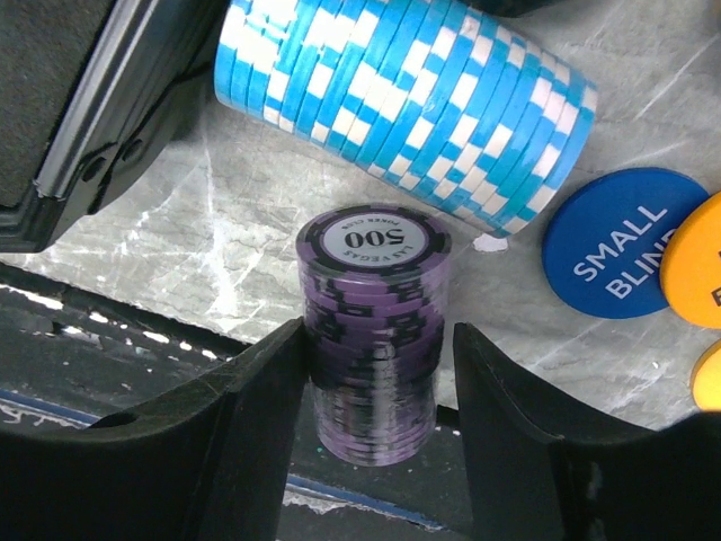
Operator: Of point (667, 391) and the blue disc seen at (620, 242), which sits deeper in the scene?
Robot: point (667, 391)
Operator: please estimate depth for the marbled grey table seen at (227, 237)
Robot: about 158 mm
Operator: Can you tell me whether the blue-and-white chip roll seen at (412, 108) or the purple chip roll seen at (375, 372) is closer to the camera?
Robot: the blue-and-white chip roll
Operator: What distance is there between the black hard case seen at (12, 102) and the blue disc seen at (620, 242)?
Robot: about 141 mm
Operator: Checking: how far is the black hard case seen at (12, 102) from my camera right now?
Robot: about 84 mm
